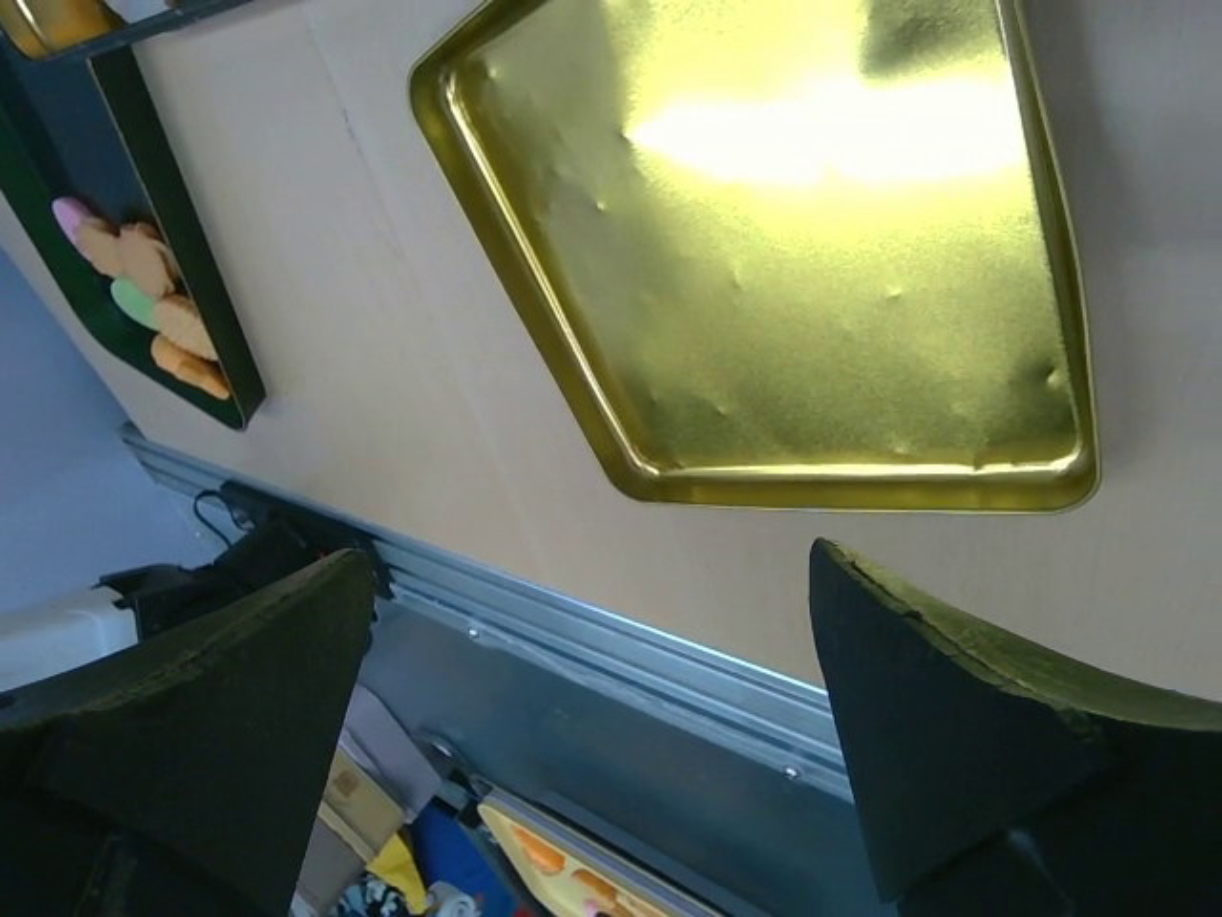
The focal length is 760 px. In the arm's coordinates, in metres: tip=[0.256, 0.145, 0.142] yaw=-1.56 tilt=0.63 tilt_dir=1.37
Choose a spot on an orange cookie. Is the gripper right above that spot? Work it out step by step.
Orange cookie: at (149, 268)
Spot straight below the gripper: (830, 305)
Gap right in the image ≈ -0.370 m
Gap up in the image ≈ -0.084 m (measured parallel to the ground, though from here the point appears above the landing spot)
Image right, in the arm's axes = (cos(yaw), sin(yaw)) = (cos(-1.56), sin(-1.56)) = (0.011, -1.000)
Image up, in the arm's axes = (-sin(yaw), cos(yaw)) = (1.000, 0.011)
Move = gap right × image right + gap up × image up = -0.370 × (0.011, -1.000) + (-0.084) × (1.000, 0.011) = (-0.088, 0.369) m
Goal = tip + move = (0.256, 0.145) + (-0.088, 0.369) = (0.168, 0.514) m
Length of the move = √((-0.088)² + 0.369²) = 0.379 m
Lined up (within 0.02 m)? 0.379 ≥ 0.02, so no
